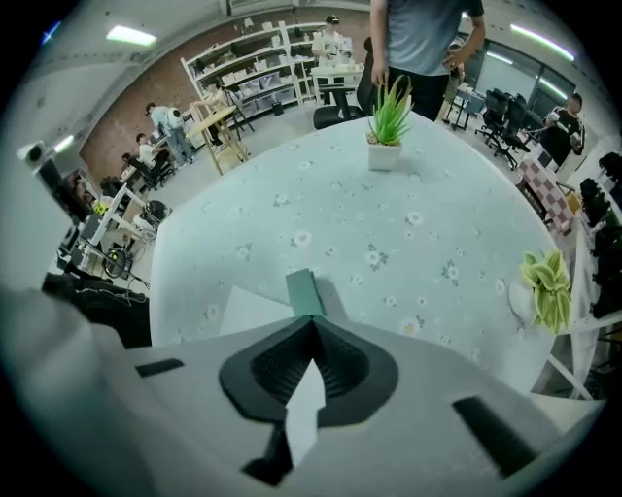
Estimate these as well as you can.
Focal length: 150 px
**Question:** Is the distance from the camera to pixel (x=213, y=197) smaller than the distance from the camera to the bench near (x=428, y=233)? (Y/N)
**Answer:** N.

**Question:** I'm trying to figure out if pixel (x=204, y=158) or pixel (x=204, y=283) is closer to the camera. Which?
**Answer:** That would be pixel (x=204, y=283).

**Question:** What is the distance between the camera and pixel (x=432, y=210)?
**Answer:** It's roughly 0.166 metres from the lens.

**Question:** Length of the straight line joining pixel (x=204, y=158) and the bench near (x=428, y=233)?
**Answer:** Roughly 3.472 metres.

